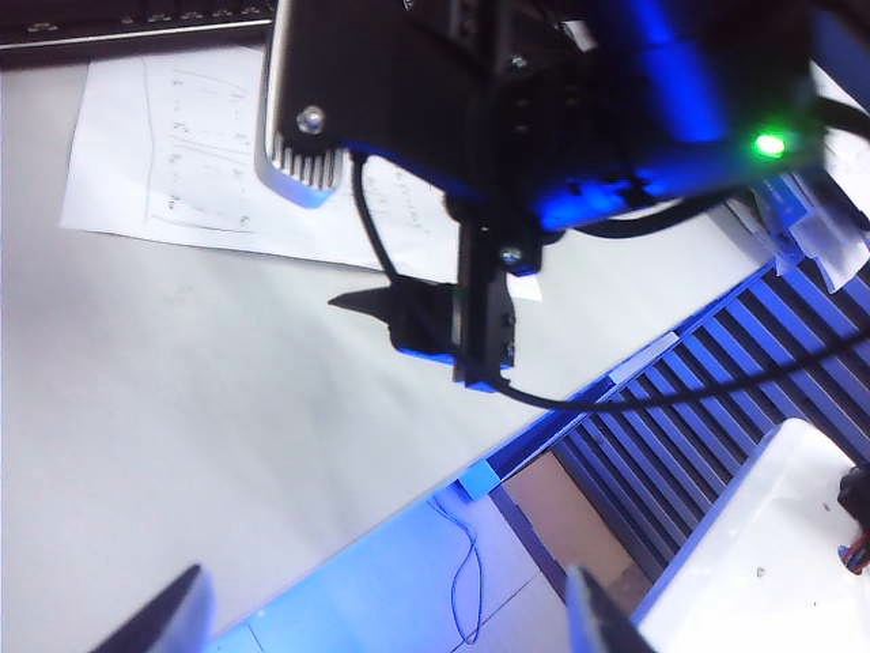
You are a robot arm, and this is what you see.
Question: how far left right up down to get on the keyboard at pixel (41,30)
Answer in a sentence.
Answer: Correction is 9 inches to the left and 2 inches up.

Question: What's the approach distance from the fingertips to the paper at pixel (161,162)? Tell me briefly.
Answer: 11 inches from the fingertips.

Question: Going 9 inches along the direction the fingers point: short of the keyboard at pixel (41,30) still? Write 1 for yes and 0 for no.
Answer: 1

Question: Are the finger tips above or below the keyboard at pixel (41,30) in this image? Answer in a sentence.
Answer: In the image, the finger tips are below the keyboard at pixel (41,30).

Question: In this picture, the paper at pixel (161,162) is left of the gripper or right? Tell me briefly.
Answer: Left, I think.

